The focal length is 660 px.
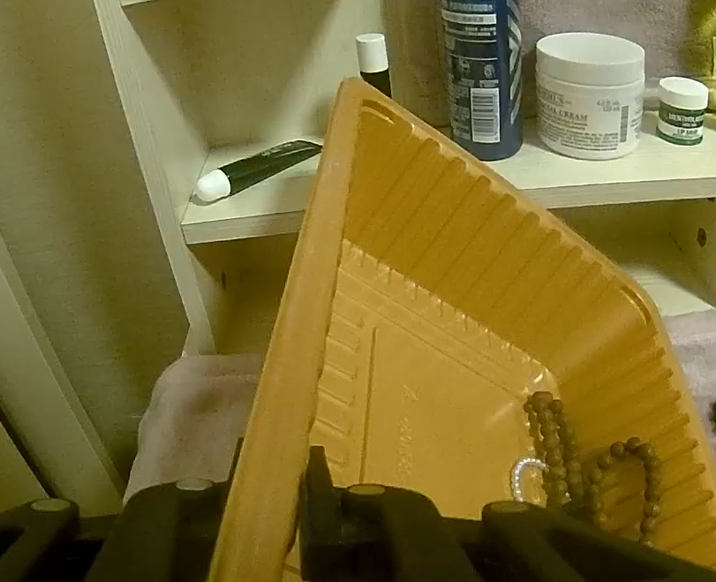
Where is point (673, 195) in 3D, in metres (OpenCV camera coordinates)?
(0.175, -0.052, 0.333)

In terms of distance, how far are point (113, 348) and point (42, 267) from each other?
0.096 meters

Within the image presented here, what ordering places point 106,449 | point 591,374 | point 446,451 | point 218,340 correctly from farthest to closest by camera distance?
point 106,449 > point 218,340 > point 591,374 > point 446,451

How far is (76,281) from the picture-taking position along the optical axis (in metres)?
0.476

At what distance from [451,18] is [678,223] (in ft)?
0.783

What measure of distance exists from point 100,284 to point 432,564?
17.85 inches

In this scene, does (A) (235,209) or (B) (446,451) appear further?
(A) (235,209)

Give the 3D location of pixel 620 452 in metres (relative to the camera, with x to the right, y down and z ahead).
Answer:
(0.126, 0.075, 0.289)

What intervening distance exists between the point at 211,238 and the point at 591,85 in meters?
0.218

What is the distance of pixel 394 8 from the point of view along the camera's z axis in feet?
1.185

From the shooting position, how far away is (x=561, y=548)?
0.084m

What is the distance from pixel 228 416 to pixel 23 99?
247mm

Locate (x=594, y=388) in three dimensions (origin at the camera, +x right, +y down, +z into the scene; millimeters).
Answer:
(127, 51, 334)

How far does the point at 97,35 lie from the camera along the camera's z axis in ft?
1.186

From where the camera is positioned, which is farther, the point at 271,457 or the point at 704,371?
the point at 704,371

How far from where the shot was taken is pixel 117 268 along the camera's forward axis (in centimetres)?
47.3

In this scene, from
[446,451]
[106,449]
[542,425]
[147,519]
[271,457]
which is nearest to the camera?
[147,519]

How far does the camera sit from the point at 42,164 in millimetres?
411

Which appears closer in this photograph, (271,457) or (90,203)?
(271,457)

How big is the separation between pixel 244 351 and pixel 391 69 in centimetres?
19.1

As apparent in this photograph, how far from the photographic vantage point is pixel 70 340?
1.666 feet

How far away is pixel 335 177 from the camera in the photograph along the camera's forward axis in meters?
0.204

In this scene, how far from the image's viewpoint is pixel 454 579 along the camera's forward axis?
75 millimetres
